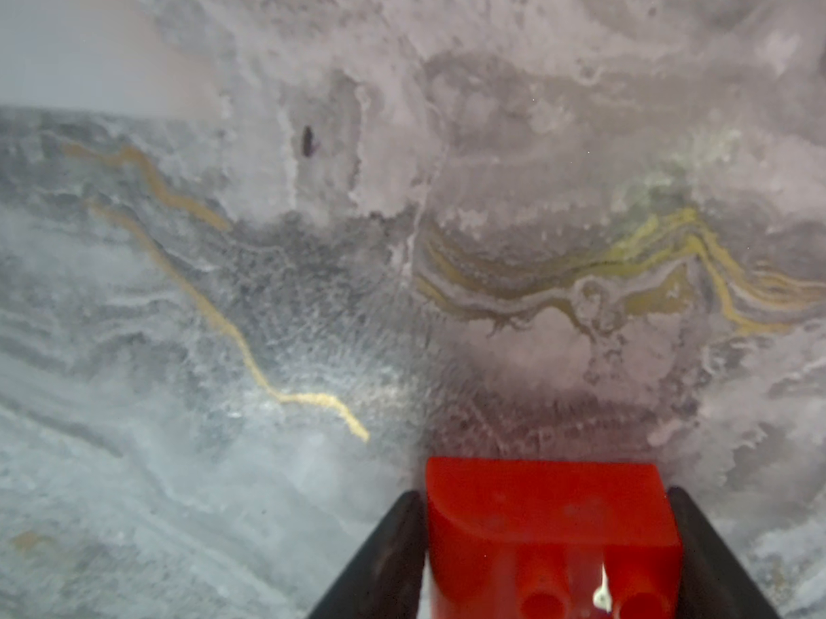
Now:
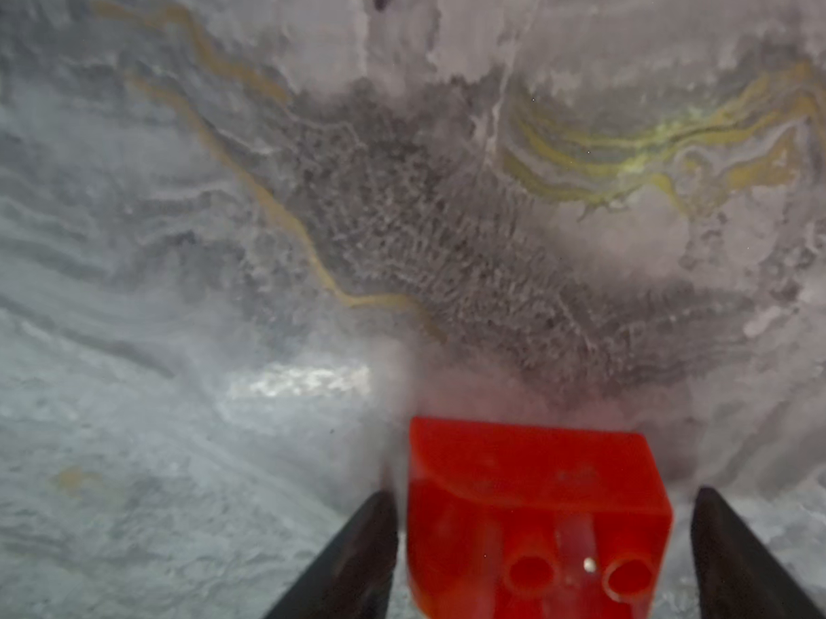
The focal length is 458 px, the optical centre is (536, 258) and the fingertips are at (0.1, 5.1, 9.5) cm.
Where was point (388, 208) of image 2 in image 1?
[315, 320]
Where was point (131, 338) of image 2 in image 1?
[86, 420]
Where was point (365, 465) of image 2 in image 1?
[295, 544]
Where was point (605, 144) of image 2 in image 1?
[510, 273]
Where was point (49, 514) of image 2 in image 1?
[7, 571]
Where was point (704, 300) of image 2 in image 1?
[608, 411]
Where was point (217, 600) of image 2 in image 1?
out of view
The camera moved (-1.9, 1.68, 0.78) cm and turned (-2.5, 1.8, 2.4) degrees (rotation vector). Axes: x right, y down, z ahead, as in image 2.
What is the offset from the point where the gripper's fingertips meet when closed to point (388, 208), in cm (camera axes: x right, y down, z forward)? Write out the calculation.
Match in image 1: (315, 320)
Lens distortion: small
Corrected for the turn = (315, 320) rotated by (2.5, -1.8, -2.4) degrees = (301, 310)
Parallax in y = 310 - 208 = 102 px
Pixels from centre = 310 - 258 = 52 px
Depth = (focal length · move down - pixels from centre · move ahead) / parallax = (458 · 1.68 - 52 · 0.78) / 102 = (769.44 - 40.56) / 102 = 728.88 / 102 = 7.1 cm
Right of the camera = (x - centre x) · depth / focal length = (388 - 536) · 7.1 / 458 = -2.3 cm
Down from the camera = (y - centre y) · depth / focal length = (208 - 258) · 7.1 / 458 = -0.8 cm
From the fingertips = (right, down, depth) - fingertips = (-2.3, -0.8, 7.1) - (0.1, 5.1, 9.5) = (-2.4, -5.9, -2.4) cm
Between the fingers? no
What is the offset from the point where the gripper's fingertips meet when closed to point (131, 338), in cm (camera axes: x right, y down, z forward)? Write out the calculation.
Match in image 1: (86, 420)
Lens distortion: small
Corrected for the turn = (86, 420) rotated by (2.5, -1.8, -2.4) degrees = (71, 422)
Parallax in y = 422 - 338 = 84 px
Pixels from centre = 422 - 258 = 164 px
Depth = (focal length · move down - pixels from centre · move ahead) / parallax = (458 · 1.68 - 164 · 0.78) / 84 = (769.44 - 127.92) / 84 = 641.52 / 84 = 7.6 cm
Right of the camera = (x - centre x) · depth / focal length = (131 - 536) · 7.6 / 458 = -6.7 cm
Down from the camera = (y - centre y) · depth / focal length = (338 - 258) · 7.6 / 458 = 1.3 cm
From the fingertips = (right, down, depth) - fingertips = (-6.7, 1.3, 7.6) - (0.1, 5.1, 9.5) = (-6.8, -3.8, -1.9) cm
Between the fingers? no
